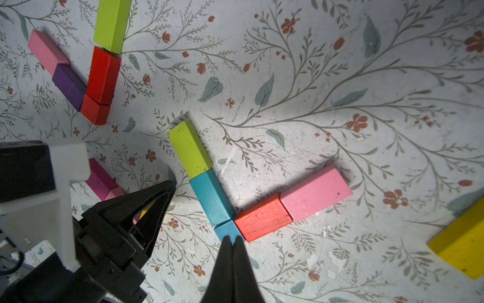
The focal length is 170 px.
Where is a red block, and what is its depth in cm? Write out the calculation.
Pixel: (263, 217)
Edges: (239, 230), (284, 207)
Size in the image = sqrt((284 - 239)^2 + (230 - 207)^2) = 51 px
True size: about 5.9 cm
Depth = focal length * true size / size in the image = 170 * 5.9 / 51 = 19.7 cm
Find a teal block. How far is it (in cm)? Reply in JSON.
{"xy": [211, 199], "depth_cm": 20.1}
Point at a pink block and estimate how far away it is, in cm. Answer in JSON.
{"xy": [315, 192], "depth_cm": 16.6}
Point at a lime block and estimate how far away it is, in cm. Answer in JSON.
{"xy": [189, 149], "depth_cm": 19.8}
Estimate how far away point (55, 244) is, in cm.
12.2
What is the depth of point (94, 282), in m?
0.12
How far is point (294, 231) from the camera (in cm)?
19.4
